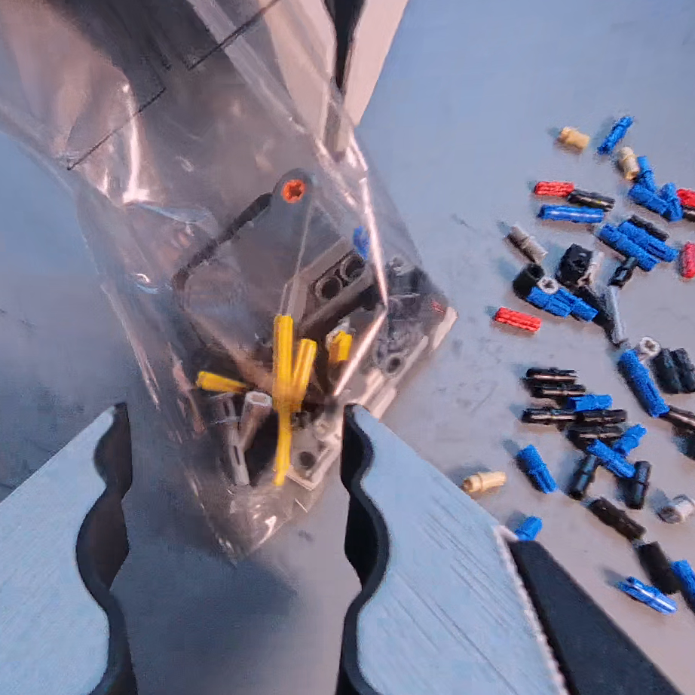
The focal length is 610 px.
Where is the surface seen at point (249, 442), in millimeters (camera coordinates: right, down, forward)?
(-26, 25, 151)

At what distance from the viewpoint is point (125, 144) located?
128 millimetres

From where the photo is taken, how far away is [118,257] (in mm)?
155

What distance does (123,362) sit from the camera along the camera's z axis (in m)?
0.18

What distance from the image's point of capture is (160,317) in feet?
0.53

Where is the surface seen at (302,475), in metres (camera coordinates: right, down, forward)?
(-0.013, 0.035, 0.161)

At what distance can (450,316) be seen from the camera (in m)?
0.20

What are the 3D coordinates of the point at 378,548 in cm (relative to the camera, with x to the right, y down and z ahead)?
(0.5, 3.2, 9.3)

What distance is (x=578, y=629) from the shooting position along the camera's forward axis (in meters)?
0.08

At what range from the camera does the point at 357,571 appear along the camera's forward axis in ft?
0.35

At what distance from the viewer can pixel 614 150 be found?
0.30m

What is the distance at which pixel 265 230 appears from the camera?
150mm
